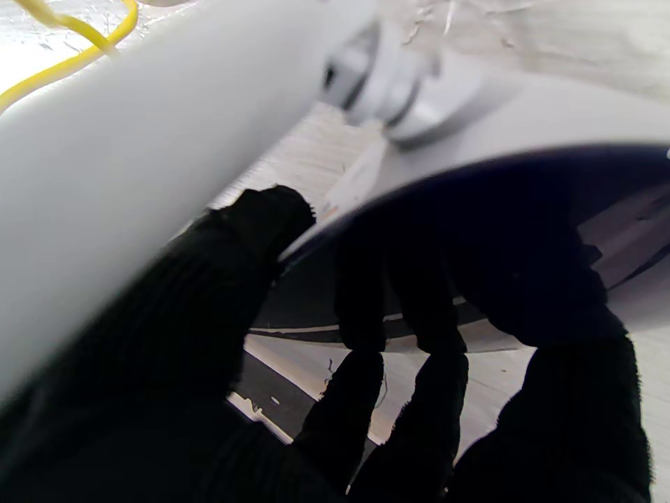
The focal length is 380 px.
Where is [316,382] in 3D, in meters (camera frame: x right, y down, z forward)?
(-0.019, 0.140, 0.410)

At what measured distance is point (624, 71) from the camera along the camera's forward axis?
0.10 metres

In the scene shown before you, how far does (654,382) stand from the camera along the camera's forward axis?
14.9 centimetres

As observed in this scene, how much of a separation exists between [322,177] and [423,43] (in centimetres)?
8.3

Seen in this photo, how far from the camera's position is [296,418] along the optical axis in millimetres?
450

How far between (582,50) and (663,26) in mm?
18

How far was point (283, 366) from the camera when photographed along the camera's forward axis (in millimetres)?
447

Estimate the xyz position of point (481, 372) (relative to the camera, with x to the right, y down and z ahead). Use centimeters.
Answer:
(8.8, 7.2, 21.9)

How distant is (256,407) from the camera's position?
480 millimetres

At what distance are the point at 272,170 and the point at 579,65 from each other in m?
0.15

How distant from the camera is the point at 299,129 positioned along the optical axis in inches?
7.17

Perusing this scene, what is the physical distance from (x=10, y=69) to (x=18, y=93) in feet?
0.10

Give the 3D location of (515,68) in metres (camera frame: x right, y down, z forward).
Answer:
(0.055, -0.055, 0.111)

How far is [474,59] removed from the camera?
0.12 m

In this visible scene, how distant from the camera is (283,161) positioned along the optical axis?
201 millimetres

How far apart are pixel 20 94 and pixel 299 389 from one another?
0.40 metres

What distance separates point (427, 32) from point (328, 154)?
0.07 m

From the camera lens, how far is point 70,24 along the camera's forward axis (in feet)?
0.79
